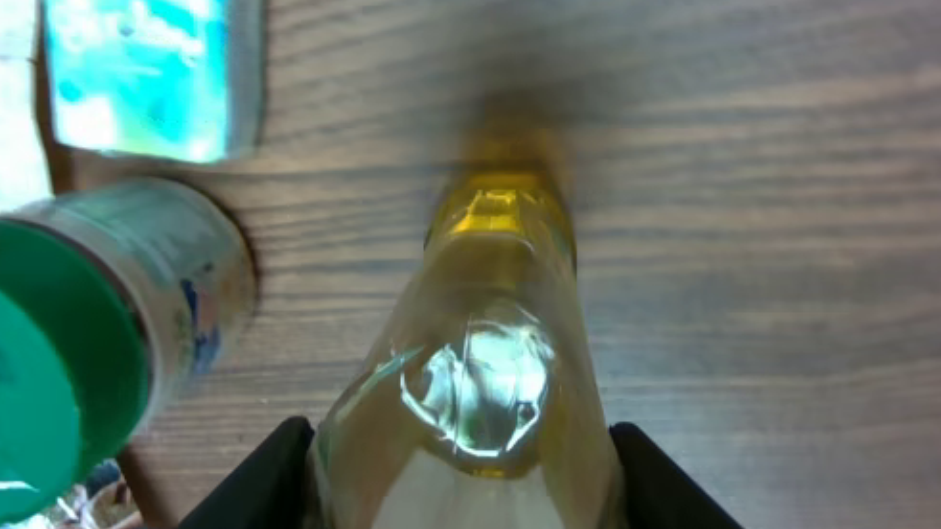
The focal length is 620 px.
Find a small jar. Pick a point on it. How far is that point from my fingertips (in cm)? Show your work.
Where the fingertips would meet: at (477, 452), depth ≈ 9.5 cm
Small jar: at (56, 307), depth ≈ 12.8 cm
Ahead = object depth − fingertip depth = 12.8 − 9.5 = 3.3 cm
Right of the fingertips ≈ -8.8 cm
Down from the fingertips ≈ -1.8 cm
Distance = √(ahead² + right² + down²) = √(3.3² + (-8.8)² + (-1.8)²) = 9.6 cm
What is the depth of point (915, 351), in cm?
18.9
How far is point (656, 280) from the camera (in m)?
0.193
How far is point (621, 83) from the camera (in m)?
0.179
